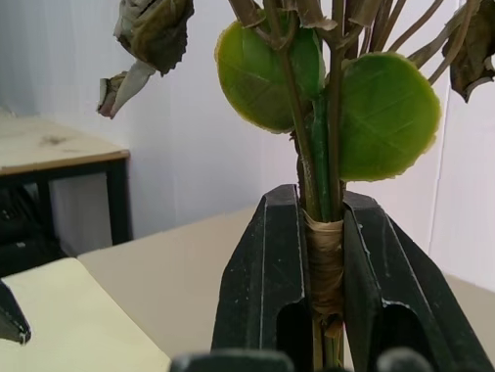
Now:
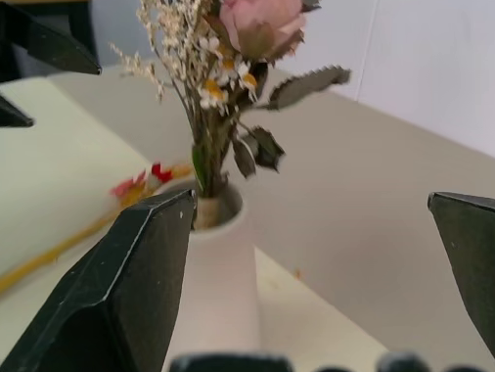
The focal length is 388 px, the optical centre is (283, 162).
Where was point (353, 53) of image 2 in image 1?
[421, 210]
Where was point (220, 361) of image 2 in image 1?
on the gripper
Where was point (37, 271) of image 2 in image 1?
out of view
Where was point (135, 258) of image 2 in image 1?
on the gripper
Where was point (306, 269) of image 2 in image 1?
out of view
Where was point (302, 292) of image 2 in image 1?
out of view
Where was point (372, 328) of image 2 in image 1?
out of view
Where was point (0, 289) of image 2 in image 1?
out of view
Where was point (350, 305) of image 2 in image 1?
out of view
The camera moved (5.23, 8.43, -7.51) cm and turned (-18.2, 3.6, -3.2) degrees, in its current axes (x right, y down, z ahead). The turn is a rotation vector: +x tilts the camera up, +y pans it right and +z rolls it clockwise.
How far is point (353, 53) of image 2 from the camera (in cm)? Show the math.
Same point in image 1: (421, 210)
Lens distortion: small
Corrected for the turn = (421, 210) rotated by (18.2, -3.6, 3.2) degrees = (396, 93)
Parallax in x = 396 - 353 = 43 px
Pixels from centre = 396 - 283 = 113 px
Depth = (focal length * move right - pixels from centre * move ahead) / parallax = (388 * 5.23 - 113 * (-7.51)) / 43 = (2029.24 - (-848.63)) / 43 = 2877.87 / 43 = 66.9 cm
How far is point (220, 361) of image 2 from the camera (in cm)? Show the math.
Same point in image 1: it moves with the camera, so can't triangulate
Depth by eye: about 4.9 cm
